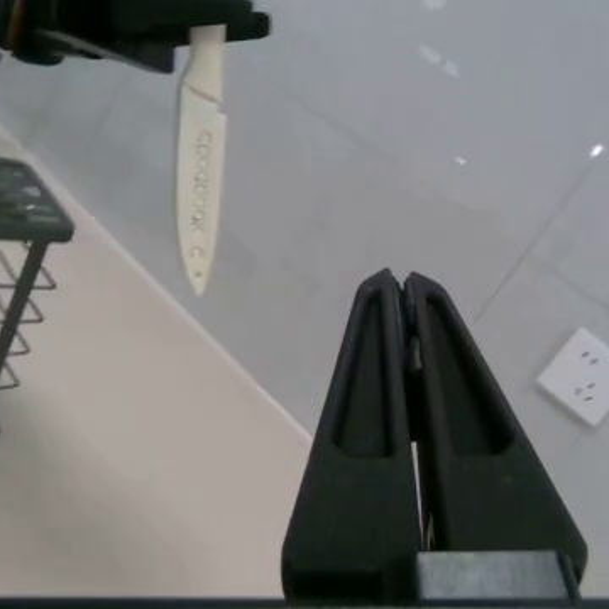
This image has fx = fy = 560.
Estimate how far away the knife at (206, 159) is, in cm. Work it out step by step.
Physical size ≈ 2.5 cm
Opposite edges: (177, 158), (224, 160)
Size in the image = sqrt((224 - 177)^2 + (160 - 158)^2) = 47 px
Distance from the camera = focal length * physical size / size in the image = 560 * 2.5 / 47 = 29.8 cm
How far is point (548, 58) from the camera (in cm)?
64.4
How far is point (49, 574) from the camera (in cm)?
37.6
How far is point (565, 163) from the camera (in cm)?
63.3
